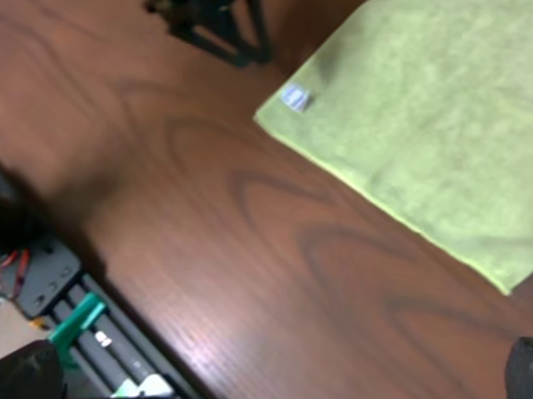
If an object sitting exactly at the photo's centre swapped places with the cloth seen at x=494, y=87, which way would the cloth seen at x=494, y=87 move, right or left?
left

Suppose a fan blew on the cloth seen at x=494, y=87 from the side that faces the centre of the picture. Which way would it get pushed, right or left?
right

